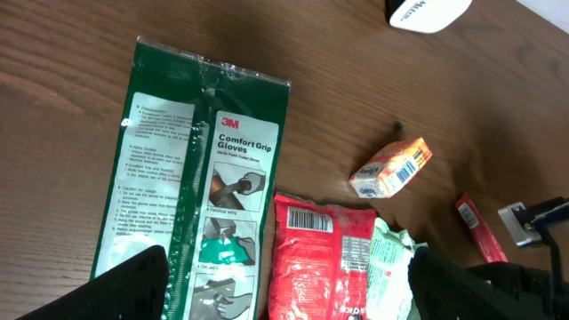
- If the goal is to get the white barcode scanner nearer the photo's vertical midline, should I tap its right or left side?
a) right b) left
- a
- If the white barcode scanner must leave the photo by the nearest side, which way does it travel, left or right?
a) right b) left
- a
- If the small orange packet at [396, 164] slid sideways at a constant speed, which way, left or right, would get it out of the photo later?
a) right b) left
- b
